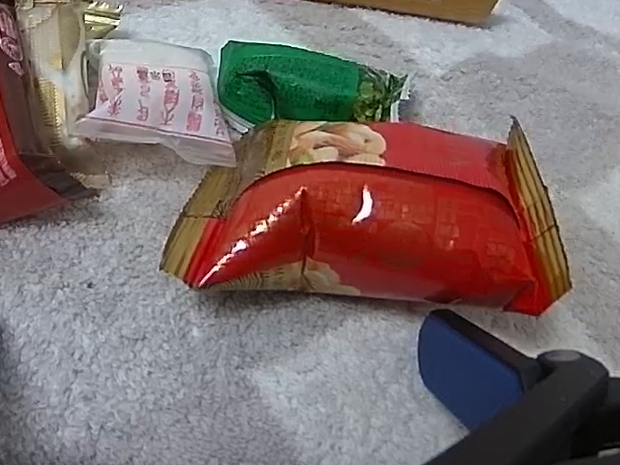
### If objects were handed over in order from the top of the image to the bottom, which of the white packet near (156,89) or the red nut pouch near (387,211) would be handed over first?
the white packet

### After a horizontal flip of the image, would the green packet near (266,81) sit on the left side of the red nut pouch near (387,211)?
no

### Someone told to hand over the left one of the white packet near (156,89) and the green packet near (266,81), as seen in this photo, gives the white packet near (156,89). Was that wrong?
no

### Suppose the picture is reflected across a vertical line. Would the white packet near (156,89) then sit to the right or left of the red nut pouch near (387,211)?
right

